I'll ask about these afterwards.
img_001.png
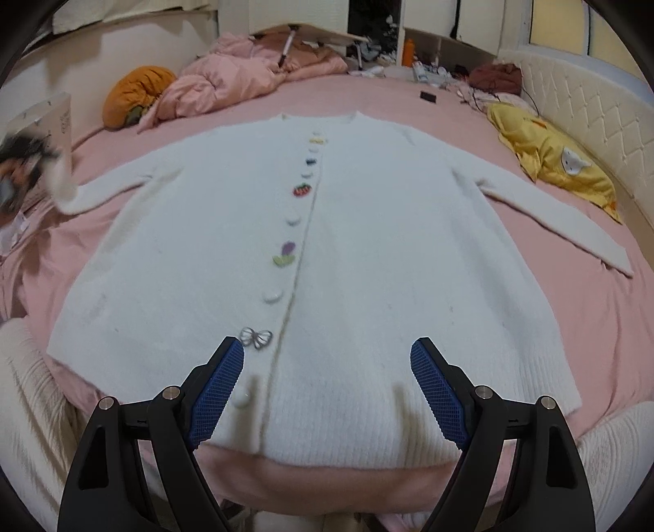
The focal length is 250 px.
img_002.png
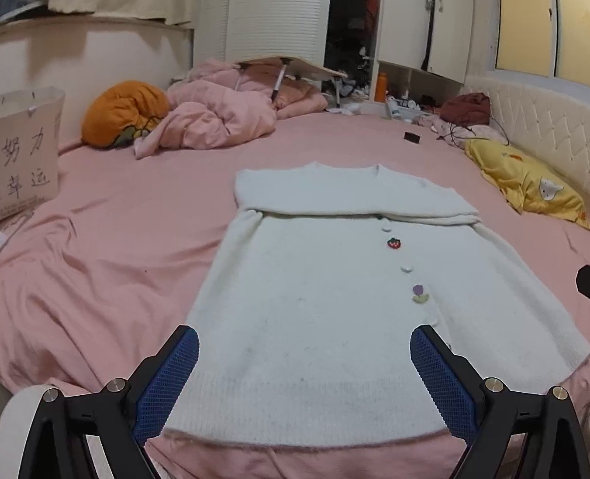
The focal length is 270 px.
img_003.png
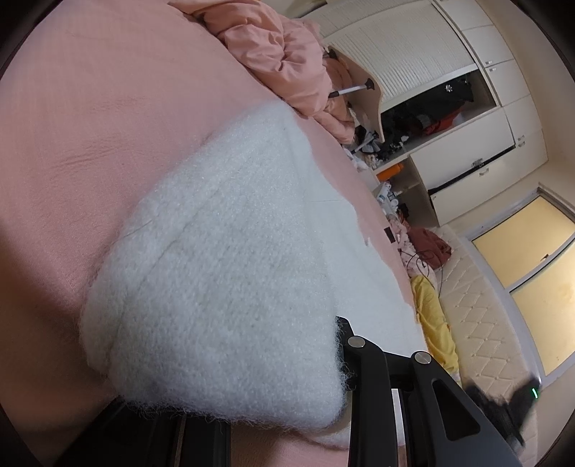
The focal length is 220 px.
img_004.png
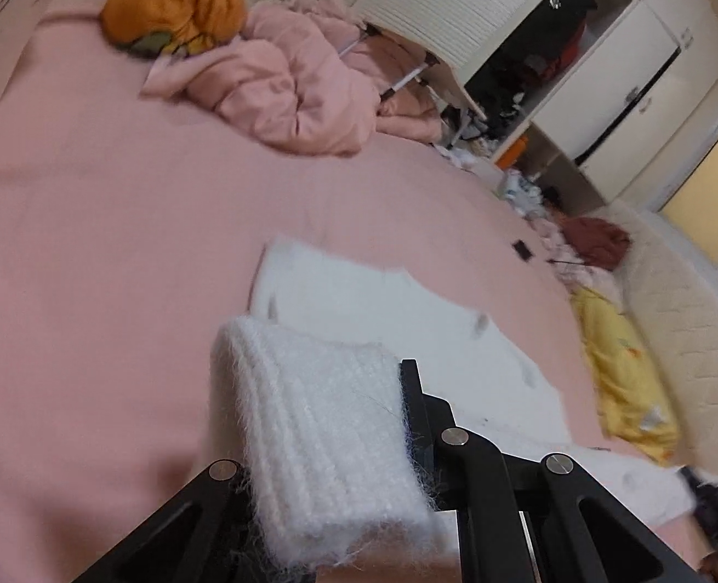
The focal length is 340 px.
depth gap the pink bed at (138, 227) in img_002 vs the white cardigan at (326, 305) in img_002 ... 4 inches
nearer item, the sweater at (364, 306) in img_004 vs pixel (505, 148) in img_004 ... The sweater at (364, 306) in img_004
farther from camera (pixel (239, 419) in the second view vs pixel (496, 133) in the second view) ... Pixel (496, 133) in the second view
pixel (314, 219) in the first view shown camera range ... 10 inches
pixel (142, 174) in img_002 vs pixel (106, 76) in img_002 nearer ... Pixel (142, 174) in img_002
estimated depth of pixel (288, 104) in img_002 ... 47 inches
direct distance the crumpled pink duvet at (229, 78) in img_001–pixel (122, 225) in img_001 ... 25 inches
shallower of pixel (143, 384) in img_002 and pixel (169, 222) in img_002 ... Pixel (143, 384) in img_002
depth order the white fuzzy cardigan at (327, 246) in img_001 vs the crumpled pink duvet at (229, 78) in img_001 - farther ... The crumpled pink duvet
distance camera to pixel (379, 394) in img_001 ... 6 inches
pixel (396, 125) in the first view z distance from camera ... 17 inches
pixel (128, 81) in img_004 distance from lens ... 15 inches
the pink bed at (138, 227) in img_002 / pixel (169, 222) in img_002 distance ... 2 inches
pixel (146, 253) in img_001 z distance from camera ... 9 inches
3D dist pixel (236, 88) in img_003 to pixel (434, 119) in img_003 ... 65 inches
